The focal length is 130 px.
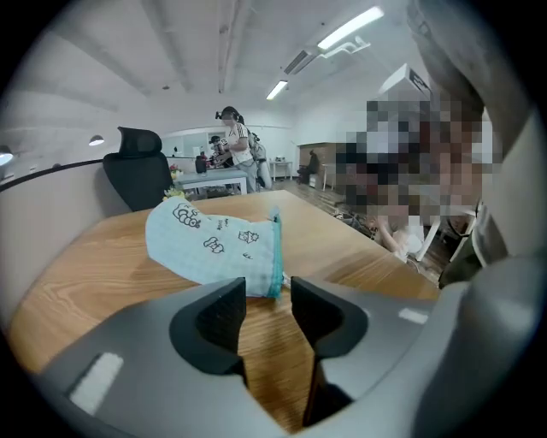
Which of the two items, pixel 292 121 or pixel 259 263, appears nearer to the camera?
pixel 259 263

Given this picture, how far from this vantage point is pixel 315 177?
12.761 ft

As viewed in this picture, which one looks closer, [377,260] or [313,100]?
[377,260]

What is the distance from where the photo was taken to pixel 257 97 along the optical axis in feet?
12.56

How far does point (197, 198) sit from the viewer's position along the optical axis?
0.82 meters

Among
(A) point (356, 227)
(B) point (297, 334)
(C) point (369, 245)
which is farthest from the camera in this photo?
(A) point (356, 227)

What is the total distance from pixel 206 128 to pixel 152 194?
4918mm

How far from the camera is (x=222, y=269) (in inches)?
5.36

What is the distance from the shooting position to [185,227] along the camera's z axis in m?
0.16

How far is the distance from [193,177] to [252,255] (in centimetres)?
128.4

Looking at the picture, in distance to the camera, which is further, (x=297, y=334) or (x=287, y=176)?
(x=287, y=176)

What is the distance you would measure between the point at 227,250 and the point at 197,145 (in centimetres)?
555.9

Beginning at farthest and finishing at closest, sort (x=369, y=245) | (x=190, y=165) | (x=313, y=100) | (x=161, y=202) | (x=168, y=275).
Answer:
(x=313, y=100) > (x=190, y=165) > (x=161, y=202) > (x=369, y=245) > (x=168, y=275)

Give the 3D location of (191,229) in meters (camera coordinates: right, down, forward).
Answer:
(-0.107, 0.017, 0.157)

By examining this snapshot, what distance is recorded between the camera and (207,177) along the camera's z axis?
3.401ft

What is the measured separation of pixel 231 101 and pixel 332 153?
400.9cm

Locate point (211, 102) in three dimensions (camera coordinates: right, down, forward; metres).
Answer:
(-2.122, -4.114, 3.461)

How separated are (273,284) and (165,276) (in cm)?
13.9

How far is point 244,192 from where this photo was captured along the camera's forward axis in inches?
45.98

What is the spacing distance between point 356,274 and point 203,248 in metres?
0.20

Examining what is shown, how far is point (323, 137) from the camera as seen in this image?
3.63m

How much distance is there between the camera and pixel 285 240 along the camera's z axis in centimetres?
21.1

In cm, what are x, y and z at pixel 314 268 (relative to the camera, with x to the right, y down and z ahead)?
(5.6, 6.5, 15.4)
